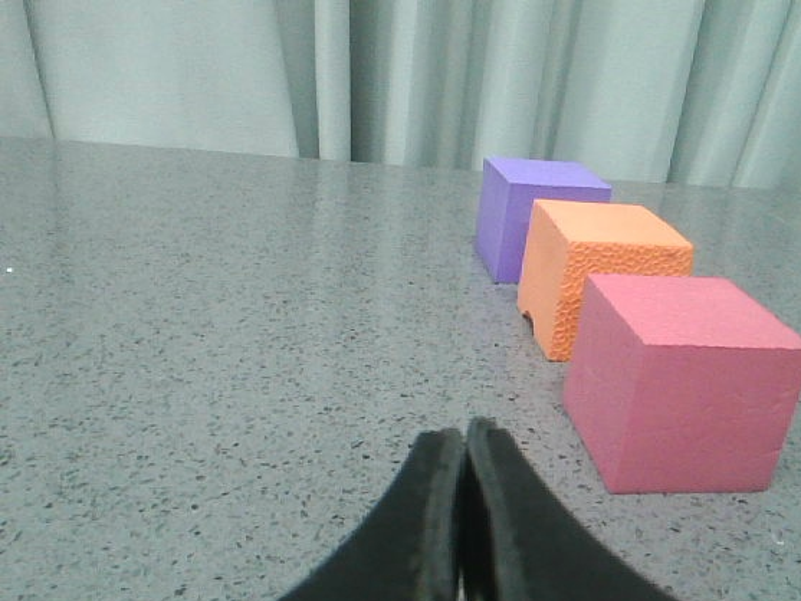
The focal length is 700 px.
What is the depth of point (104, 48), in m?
0.557
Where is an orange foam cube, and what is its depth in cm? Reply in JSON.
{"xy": [577, 237], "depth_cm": 30.6}
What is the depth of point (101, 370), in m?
0.278
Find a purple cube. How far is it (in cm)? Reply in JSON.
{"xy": [512, 180], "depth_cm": 38.6}
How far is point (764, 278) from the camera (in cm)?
46.5
